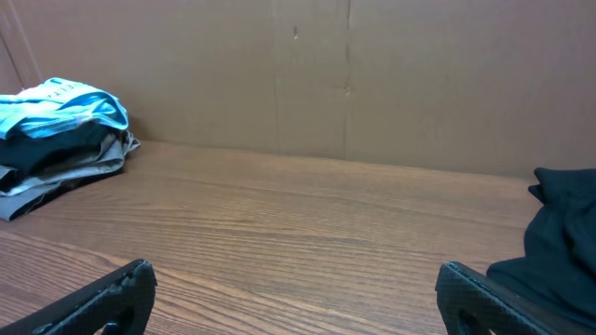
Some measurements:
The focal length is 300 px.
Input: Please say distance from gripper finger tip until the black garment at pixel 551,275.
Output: The fingertips are 36.8cm from the black garment at pixel 551,275.
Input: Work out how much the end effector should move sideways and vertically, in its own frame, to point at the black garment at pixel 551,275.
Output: Aligning the claw with the black garment at pixel 551,275 in gripper coordinates takes 27.5cm to the right and 17.0cm down.
